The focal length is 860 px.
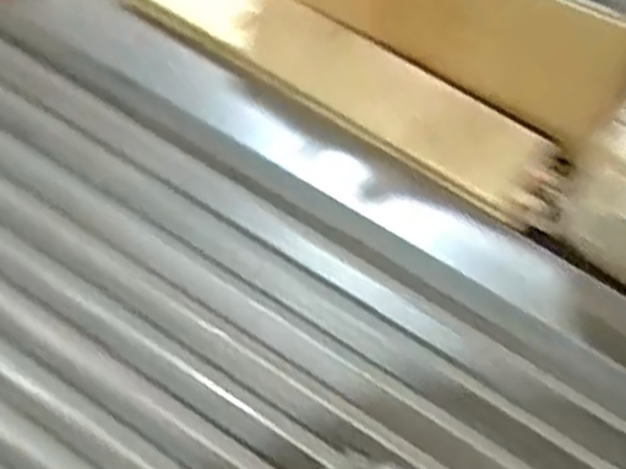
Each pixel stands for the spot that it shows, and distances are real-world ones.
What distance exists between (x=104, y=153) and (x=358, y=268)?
0.157 m

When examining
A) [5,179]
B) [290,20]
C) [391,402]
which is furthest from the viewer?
[290,20]

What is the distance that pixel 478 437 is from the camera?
418 millimetres

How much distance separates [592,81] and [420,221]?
0.426ft

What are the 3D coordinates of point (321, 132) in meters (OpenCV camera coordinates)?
(0.005, -0.060, 0.511)

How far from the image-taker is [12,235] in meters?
0.465

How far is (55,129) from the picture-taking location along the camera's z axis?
1.599 feet

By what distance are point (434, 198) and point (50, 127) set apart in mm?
220

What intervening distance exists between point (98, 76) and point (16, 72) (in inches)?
1.78

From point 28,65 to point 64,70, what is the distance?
0.066ft

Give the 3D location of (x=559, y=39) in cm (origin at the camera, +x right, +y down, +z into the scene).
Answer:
(14.0, -11.1, 48.8)

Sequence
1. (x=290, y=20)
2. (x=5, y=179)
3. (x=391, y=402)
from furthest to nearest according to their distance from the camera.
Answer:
1. (x=290, y=20)
2. (x=5, y=179)
3. (x=391, y=402)

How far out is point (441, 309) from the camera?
463 millimetres

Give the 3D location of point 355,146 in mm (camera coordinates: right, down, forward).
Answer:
(25, -52, 507)

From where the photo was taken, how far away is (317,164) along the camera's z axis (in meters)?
0.501

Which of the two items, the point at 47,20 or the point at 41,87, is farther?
the point at 47,20

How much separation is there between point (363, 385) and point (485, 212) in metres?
0.129

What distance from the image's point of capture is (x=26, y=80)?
19.29 inches

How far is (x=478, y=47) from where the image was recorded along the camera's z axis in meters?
0.500

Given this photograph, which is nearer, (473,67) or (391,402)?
(391,402)

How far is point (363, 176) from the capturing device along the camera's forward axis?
501 mm

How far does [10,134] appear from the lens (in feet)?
1.578

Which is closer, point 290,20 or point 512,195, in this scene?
point 512,195
